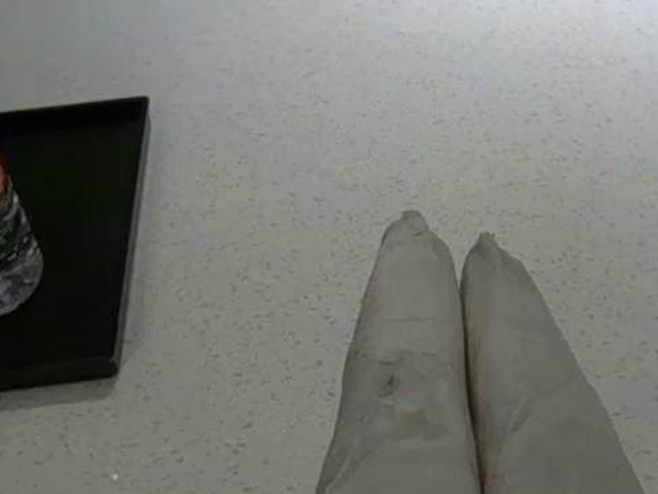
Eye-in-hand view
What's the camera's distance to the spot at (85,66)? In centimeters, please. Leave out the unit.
67.2
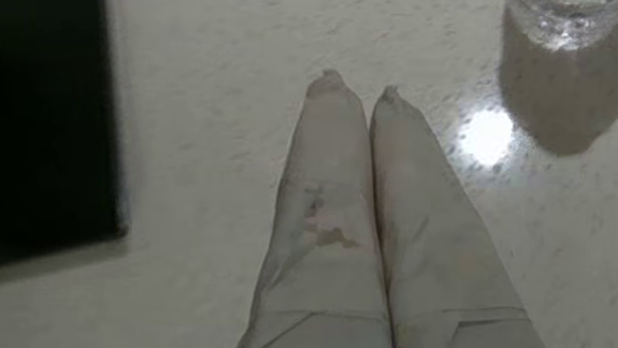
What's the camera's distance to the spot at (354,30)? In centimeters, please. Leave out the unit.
41.1
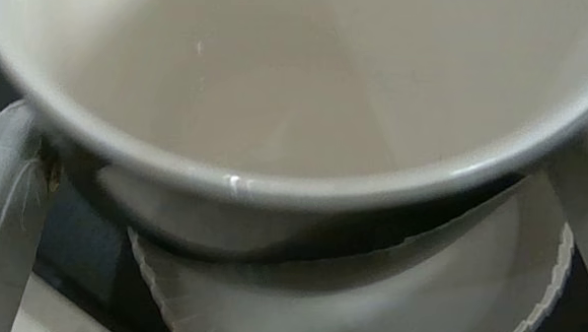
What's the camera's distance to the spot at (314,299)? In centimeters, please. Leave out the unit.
15.3
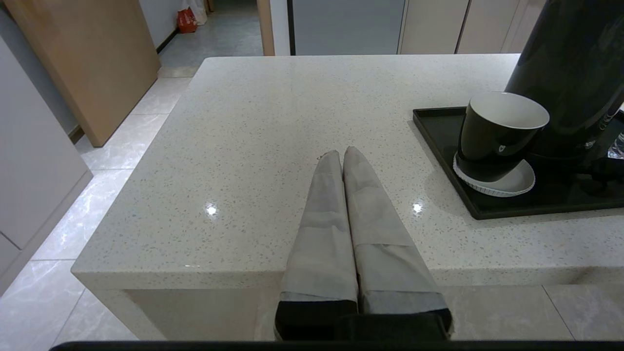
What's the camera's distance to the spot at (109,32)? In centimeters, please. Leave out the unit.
201.7
